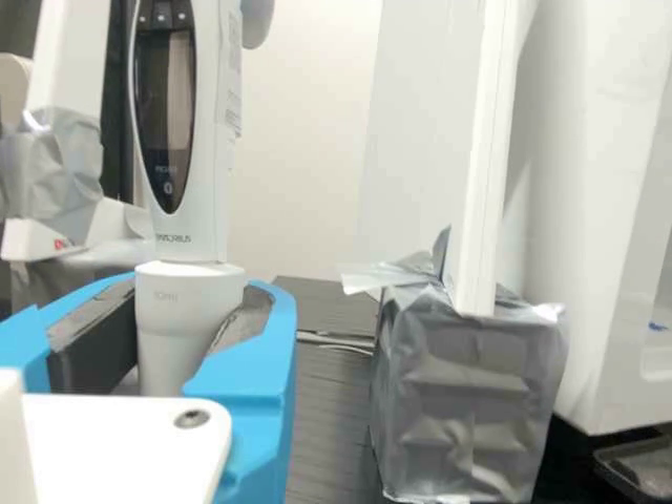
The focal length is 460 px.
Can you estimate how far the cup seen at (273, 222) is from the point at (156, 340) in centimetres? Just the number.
Cup not visible
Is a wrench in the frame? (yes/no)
No
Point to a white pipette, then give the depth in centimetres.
(187, 198), 11.1 centimetres
